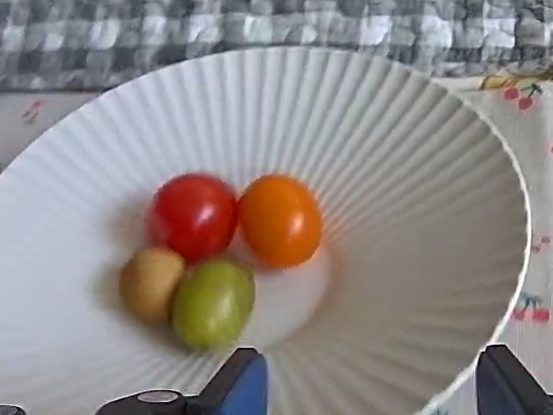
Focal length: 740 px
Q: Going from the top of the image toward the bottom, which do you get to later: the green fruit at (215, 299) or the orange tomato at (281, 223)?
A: the green fruit
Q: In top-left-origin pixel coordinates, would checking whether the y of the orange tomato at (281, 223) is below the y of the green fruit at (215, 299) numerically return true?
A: yes
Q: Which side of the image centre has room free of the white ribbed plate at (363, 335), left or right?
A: left
